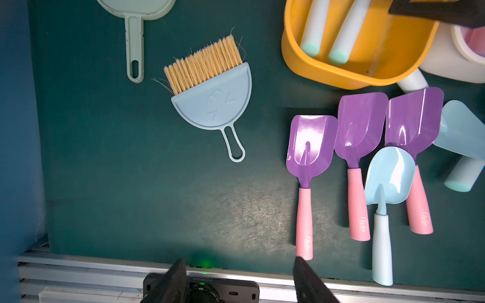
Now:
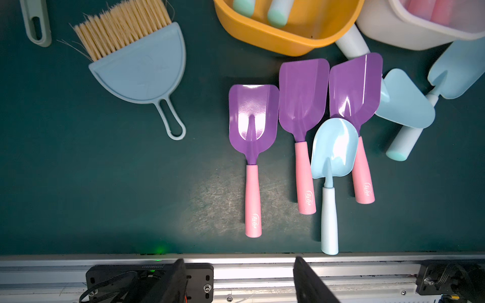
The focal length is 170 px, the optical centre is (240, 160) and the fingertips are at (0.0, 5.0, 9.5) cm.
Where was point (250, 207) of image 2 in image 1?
[302, 229]
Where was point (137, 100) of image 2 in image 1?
[206, 127]
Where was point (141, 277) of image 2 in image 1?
[192, 289]
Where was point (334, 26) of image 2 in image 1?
[393, 66]
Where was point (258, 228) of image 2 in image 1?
[310, 250]
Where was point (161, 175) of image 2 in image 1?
[219, 193]
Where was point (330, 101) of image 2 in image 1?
[386, 130]
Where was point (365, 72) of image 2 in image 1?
[423, 104]
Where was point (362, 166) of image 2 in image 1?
[418, 195]
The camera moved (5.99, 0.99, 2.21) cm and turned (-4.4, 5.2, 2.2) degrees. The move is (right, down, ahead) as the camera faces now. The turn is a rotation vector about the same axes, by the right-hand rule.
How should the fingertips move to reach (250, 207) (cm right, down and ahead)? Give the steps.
In image 1: (302, 229)
Lens distortion: small
With the camera's turn undone = (302, 229) rotated by (4.4, -5.2, -2.2) degrees = (286, 211)
Shift in x = 286 − 250 = 36 px
Pixels from centre = 286 − 240 = 46 px
Depth = (focal length × move right − pixels from centre × move ahead) / shift = (170 × 5.99 − 46 × 2.21) / 36 = (1018.3 − 101.66) / 36 = 916.64 / 36 = 25.5 cm
Right of the camera ≈ 1.5 cm
Down from the camera ≈ 6.5 cm
Offset = (right, down, depth) − fingertips = (1.5, 6.5, 25.5) − (0.0, 5.0, 9.5) = (1.5, 1.5, 16.0) cm
Is that point where the fingertips would close? no
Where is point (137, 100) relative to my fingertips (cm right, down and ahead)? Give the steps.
In image 1: (206, 127)
Lens distortion: small
With the camera's turn undone = (206, 127) rotated by (4.4, -5.2, -2.2) degrees = (187, 114)
Shift in x = 187 − 137 = 50 px
Pixels from centre = 187 − 240 = -53 px
Depth = (focal length × move right − pixels from centre × move ahead) / shift = (170 × 5.99 − (-53) × 2.21) / 50 = (1018.3 − (-117.13)) / 50 = 1135.43 / 50 = 22.7 cm
Right of the camera ≈ -13.7 cm
Down from the camera ≈ -7.6 cm
Offset = (right, down, depth) − fingertips = (-13.7, -7.6, 22.7) − (0.0, 5.0, 9.5) = (-13.7, -12.6, 13.2) cm
Is that point where the fingertips would close? no
